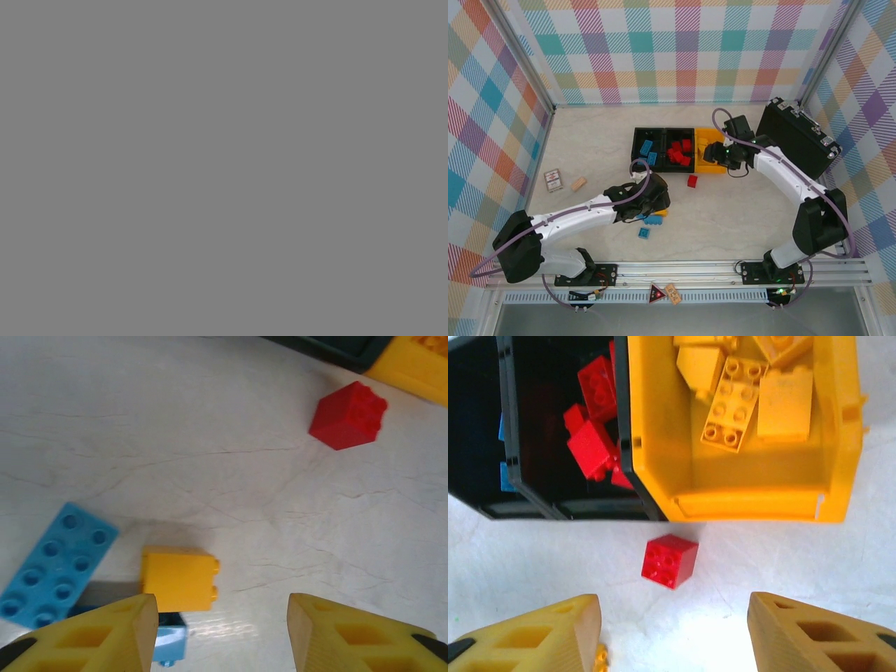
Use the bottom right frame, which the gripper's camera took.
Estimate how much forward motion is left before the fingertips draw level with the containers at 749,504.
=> About 9.6 centimetres.
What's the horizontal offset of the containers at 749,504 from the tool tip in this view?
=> 5.1 centimetres to the right.
